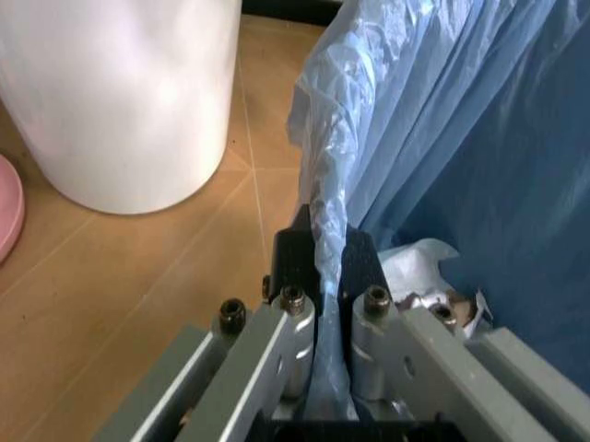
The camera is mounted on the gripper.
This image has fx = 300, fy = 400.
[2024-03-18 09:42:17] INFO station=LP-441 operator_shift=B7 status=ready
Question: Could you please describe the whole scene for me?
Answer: A gripper with grey metal arms and black fingertips is holding a twisted section of thin blue plastic above a brown floor. A white, rounded container stands on the left with part of a pink object near the edge. On the right, the blue plastic spreads out, with some white scraps beside it.

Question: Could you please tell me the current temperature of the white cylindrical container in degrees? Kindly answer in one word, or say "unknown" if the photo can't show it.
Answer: Unknown

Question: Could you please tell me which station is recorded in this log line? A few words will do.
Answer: Station LP-441

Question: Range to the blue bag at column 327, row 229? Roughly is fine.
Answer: 10 cm.

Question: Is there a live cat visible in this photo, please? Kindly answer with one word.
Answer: No

